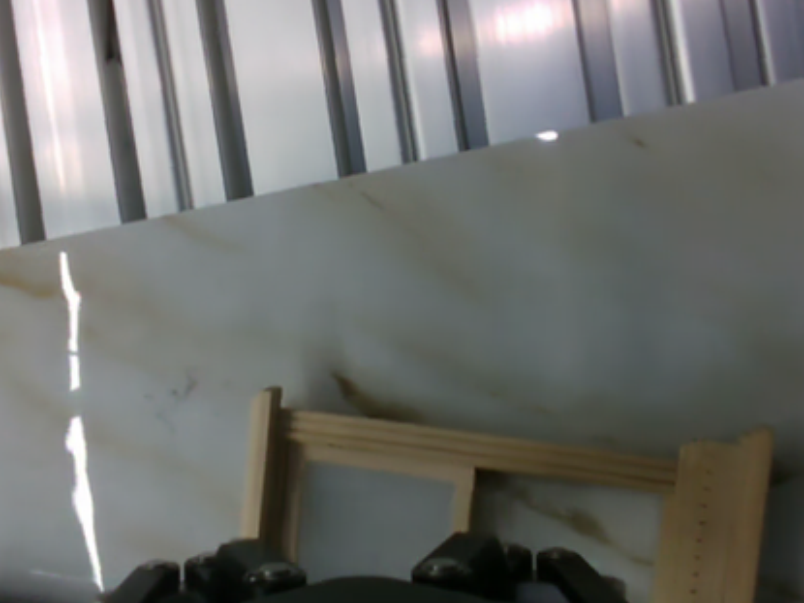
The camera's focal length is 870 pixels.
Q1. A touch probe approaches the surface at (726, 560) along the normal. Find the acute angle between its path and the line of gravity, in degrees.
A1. 23 deg.

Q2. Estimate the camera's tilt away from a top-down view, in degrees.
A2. 13 deg.

